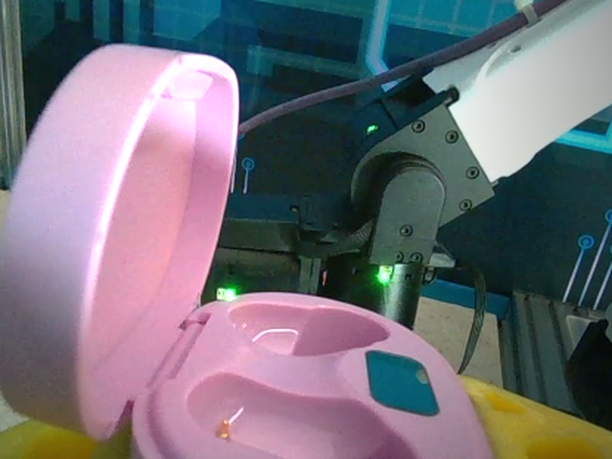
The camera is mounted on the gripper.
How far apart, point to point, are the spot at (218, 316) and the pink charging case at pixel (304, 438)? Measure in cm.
About 2.5 centimetres, straight-line.
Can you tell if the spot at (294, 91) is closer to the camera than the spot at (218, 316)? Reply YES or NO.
NO.
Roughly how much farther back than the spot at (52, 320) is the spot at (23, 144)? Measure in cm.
The spot at (23, 144) is 77.4 centimetres farther back.
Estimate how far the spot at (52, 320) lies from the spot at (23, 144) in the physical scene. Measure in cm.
I get 87.6 centimetres.
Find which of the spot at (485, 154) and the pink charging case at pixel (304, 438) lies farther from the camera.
I'd go with the spot at (485, 154).
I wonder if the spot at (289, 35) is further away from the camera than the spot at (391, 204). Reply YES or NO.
YES.
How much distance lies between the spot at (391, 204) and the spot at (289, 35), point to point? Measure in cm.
Looks like 46.0 centimetres.
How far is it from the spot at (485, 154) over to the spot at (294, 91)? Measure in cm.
45.0 centimetres or so.
